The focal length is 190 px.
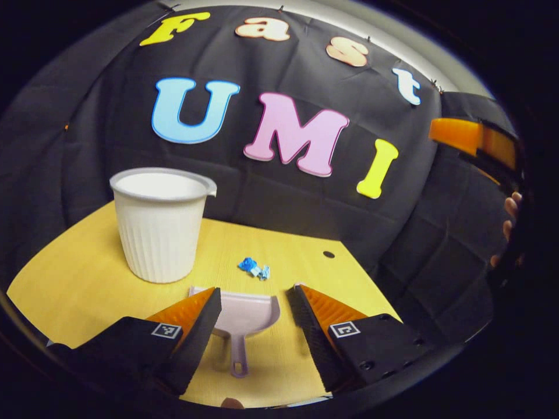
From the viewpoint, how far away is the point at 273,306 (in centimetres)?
37.4

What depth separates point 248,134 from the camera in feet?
2.095

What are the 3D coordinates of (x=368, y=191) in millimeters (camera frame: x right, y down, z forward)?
(426, -99, 809)

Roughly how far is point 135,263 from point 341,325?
1.391ft

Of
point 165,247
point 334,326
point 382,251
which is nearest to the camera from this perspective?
point 334,326

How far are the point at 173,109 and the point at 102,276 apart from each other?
692 millimetres

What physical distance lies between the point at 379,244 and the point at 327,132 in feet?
2.467

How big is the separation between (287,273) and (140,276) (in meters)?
0.413

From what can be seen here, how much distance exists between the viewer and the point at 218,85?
1.764 ft

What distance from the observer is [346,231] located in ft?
2.890

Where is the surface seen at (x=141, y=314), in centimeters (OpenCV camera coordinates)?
(-26.5, 24.1, 23.6)

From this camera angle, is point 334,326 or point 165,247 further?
point 165,247

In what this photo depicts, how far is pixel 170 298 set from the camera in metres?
0.313

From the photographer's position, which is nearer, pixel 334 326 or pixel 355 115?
pixel 334 326

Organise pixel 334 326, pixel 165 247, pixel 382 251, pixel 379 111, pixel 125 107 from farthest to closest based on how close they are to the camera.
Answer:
pixel 382 251 → pixel 379 111 → pixel 125 107 → pixel 165 247 → pixel 334 326

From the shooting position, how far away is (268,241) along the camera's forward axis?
0.704 m

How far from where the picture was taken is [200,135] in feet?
1.990

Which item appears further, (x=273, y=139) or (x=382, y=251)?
(x=382, y=251)

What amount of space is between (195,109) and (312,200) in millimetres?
630

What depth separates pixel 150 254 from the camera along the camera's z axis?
0.299 m

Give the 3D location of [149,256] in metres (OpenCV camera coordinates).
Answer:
(-0.261, 0.111, 0.301)

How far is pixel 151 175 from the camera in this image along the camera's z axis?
0.387 meters

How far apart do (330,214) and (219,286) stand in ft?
1.947
